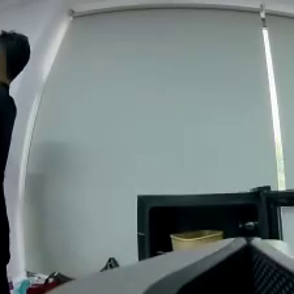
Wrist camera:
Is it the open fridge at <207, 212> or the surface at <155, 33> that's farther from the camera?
The surface at <155, 33>
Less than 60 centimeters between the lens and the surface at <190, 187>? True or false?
False
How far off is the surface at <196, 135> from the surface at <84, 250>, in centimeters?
103.9 centimeters
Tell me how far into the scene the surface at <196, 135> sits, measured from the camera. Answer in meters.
1.215 meters
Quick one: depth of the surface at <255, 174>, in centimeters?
105.1 centimeters
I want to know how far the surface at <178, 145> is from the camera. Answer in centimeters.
123.8 centimeters
